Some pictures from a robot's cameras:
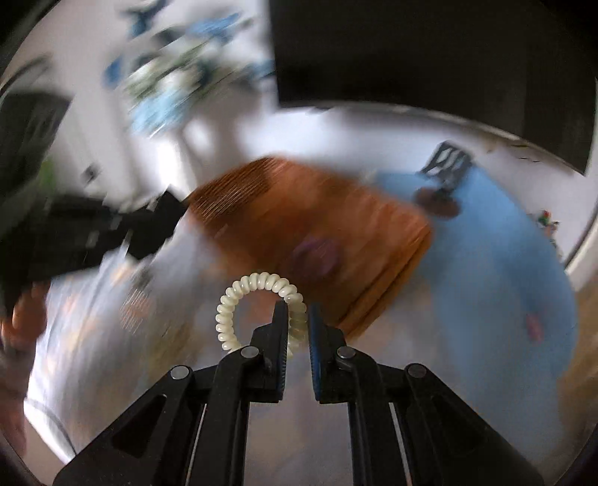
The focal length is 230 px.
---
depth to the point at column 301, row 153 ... 0.434 m.
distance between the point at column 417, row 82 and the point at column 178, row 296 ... 0.443 m.
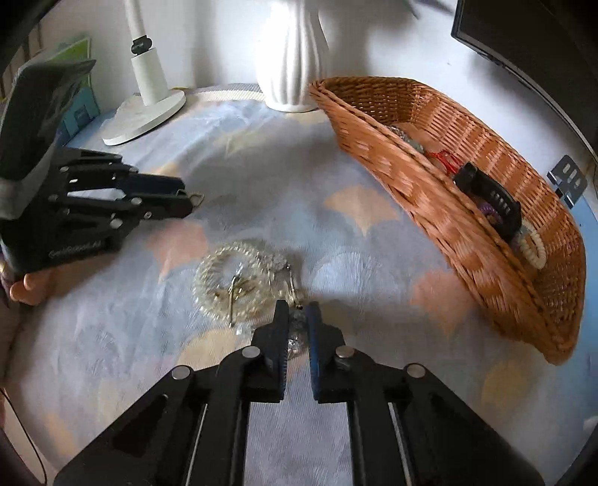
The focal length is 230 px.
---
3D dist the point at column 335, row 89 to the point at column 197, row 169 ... 0.151 m.
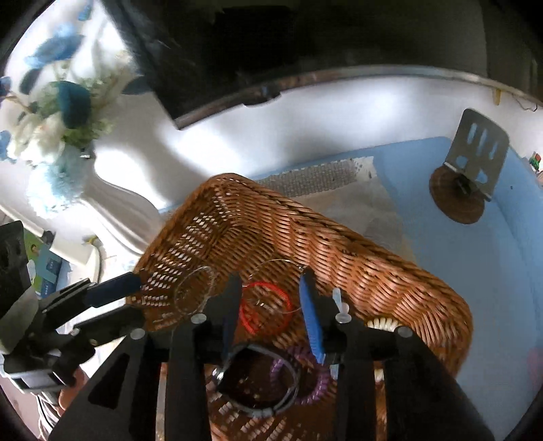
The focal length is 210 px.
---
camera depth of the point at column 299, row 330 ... 0.165 m.
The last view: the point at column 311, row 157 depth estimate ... 0.290 m.
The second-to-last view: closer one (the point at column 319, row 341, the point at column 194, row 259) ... The point at column 319, row 341.
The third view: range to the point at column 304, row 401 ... 0.123 m.
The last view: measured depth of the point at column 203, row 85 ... 0.104 m.
